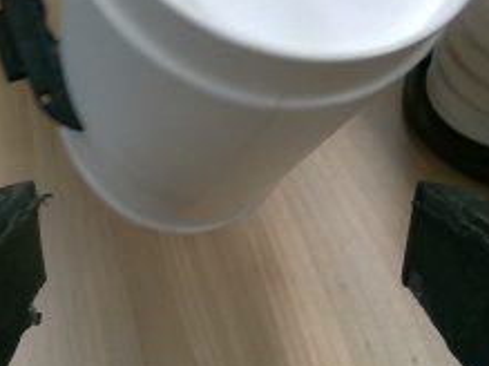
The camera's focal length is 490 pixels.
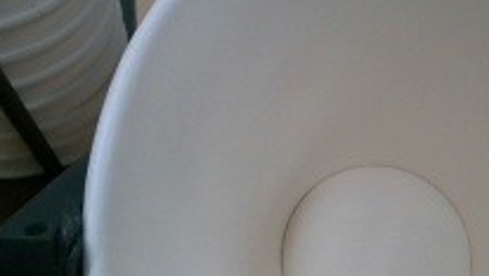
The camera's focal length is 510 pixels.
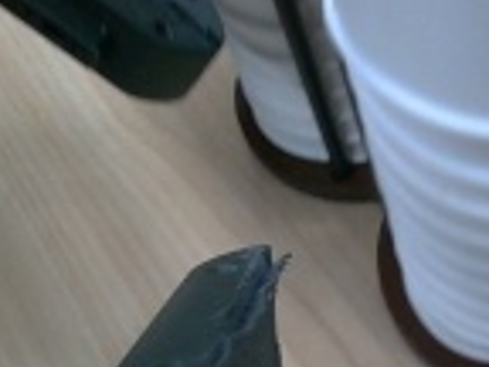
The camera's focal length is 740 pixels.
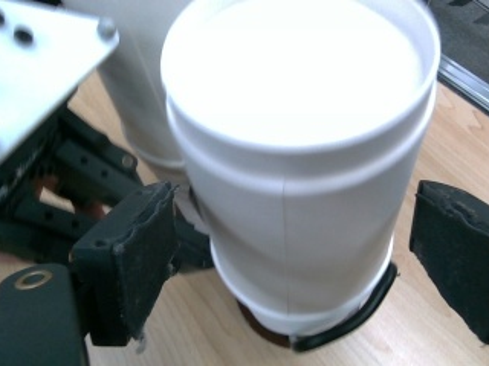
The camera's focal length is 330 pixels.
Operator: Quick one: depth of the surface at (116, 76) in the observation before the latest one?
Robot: 164 mm.
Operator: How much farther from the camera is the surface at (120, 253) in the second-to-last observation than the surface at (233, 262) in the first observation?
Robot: 87 mm.
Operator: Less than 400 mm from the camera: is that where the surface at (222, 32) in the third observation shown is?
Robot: Yes.
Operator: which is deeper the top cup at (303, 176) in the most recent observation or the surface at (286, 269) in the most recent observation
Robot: The surface at (286, 269) in the most recent observation.
